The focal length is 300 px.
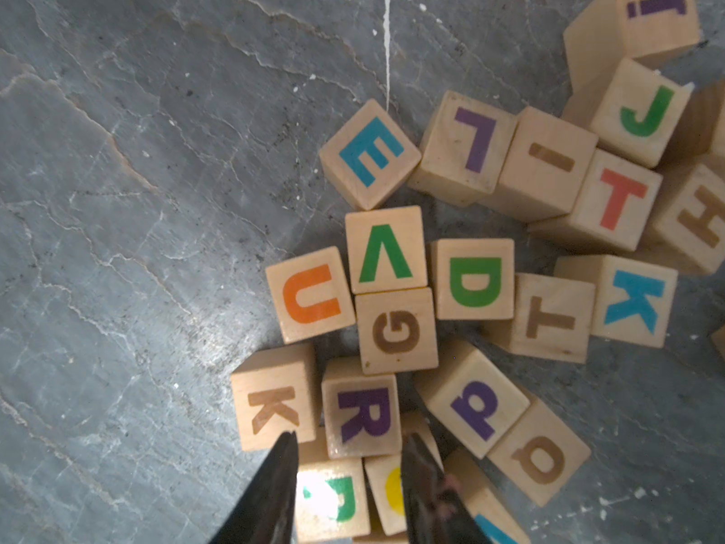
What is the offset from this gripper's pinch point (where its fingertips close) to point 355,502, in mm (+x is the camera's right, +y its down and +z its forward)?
(-1, 35, 26)

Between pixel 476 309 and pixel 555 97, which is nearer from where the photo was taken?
pixel 476 309

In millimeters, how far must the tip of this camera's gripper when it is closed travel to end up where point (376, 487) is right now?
41

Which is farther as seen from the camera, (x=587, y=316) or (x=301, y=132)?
(x=301, y=132)

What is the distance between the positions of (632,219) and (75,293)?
24.7 centimetres

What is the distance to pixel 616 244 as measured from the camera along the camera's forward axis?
0.397ft

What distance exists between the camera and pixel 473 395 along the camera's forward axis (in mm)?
120

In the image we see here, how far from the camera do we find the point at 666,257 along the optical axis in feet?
0.420

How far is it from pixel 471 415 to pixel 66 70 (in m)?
0.234

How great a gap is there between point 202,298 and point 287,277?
0.188 ft

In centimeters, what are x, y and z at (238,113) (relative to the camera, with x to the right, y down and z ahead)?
(-6.0, -7.0, 14.4)

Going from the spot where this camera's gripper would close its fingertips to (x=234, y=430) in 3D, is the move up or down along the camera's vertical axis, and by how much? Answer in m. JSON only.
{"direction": "down", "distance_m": 0.022}

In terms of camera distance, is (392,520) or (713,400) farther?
(713,400)

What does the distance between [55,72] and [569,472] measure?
0.282 meters

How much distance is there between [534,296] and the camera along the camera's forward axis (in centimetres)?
12.0

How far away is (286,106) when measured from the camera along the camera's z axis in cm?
14.4

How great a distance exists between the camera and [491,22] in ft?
0.475

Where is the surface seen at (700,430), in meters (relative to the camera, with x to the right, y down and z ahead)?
(0.165, 0.073, 0.154)

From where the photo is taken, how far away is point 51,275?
14.4 centimetres

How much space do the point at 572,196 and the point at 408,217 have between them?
64 mm

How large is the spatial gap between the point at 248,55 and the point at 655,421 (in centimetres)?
25.8

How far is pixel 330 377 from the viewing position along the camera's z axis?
123 millimetres

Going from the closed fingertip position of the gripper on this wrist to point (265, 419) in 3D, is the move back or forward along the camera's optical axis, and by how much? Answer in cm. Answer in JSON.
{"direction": "forward", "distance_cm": 2.4}

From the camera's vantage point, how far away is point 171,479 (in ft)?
0.487

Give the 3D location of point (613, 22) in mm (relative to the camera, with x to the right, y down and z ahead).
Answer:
(97, -90, 121)
